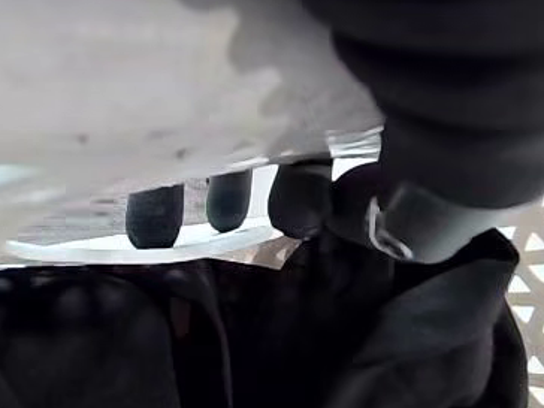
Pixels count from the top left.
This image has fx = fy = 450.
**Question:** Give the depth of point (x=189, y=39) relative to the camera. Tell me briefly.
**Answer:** The distance from the camera to point (x=189, y=39) is 5.9 centimeters.

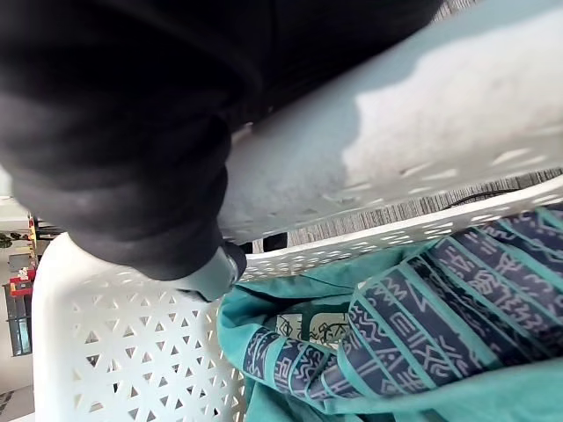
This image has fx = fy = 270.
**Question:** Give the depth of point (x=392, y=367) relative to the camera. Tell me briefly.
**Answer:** The distance from the camera to point (x=392, y=367) is 12.1 centimeters.

